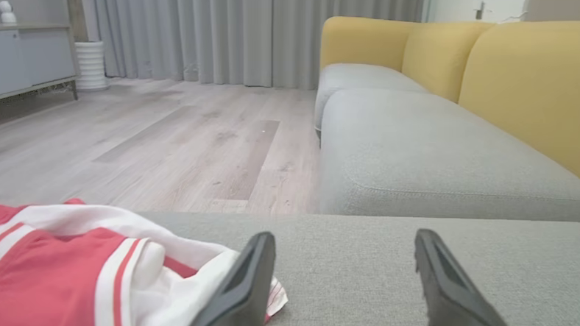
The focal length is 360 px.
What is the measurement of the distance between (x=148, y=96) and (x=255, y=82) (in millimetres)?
1133

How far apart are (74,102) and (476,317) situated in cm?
318.1

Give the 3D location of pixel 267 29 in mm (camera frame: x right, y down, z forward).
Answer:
(-200, -1284, 3724)

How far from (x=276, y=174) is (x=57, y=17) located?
2643 millimetres

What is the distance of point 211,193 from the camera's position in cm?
141.1

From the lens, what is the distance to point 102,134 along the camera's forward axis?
2082 millimetres

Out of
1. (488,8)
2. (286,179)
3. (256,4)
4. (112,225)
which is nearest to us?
(112,225)

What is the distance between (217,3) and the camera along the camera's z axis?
3674 millimetres

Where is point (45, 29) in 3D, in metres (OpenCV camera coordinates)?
(-1.520, -0.824, 2.543)

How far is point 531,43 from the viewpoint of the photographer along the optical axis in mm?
1075

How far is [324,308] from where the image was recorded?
0.937ft

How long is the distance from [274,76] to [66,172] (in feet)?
8.468

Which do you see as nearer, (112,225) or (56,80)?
(112,225)

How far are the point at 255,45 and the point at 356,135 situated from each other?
309.1 cm

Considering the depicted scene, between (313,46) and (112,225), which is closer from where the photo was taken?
(112,225)

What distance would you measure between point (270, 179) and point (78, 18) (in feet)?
8.262

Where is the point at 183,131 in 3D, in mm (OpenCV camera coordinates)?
(-599, -173, 2201)

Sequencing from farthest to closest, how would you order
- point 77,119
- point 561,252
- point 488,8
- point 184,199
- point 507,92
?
point 77,119, point 488,8, point 184,199, point 507,92, point 561,252

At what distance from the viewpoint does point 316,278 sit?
0.325 meters

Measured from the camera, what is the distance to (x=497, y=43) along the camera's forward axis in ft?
4.311

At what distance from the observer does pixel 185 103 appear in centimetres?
291.0

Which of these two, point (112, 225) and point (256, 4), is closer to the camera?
point (112, 225)

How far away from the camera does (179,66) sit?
392.2cm
